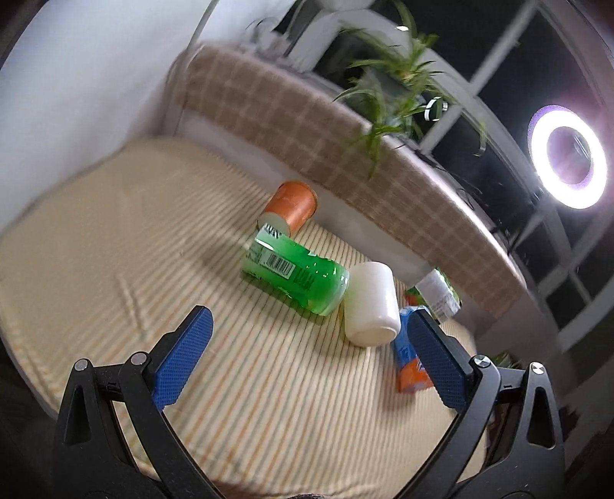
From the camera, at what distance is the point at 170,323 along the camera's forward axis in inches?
8.10

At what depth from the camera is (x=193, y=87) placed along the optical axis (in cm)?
34.5

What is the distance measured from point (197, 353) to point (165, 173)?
34.5 centimetres

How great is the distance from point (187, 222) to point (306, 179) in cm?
22.4

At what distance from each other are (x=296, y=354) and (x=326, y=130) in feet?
1.104

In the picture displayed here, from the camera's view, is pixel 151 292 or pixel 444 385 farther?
pixel 151 292

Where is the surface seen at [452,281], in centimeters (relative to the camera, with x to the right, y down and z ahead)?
(33.5, 7.4, 46.3)

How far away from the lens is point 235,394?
195 mm

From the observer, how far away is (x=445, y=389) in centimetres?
6.5

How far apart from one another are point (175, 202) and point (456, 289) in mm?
593

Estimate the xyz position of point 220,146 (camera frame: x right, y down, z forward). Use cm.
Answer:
(-16.9, -20.1, 41.6)

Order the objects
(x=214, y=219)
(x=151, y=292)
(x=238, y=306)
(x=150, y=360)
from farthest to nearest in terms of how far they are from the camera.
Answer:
1. (x=214, y=219)
2. (x=238, y=306)
3. (x=151, y=292)
4. (x=150, y=360)

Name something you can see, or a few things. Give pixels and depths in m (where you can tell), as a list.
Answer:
- white cup [370, 307]: 0.272 m
- green cup [293, 275]: 0.264 m
- white wall [77, 77]

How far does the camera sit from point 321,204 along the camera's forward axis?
445 mm

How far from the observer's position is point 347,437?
0.214 m

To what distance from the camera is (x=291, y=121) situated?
358 mm

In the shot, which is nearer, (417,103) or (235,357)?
(235,357)

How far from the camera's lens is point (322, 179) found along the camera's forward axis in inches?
16.13
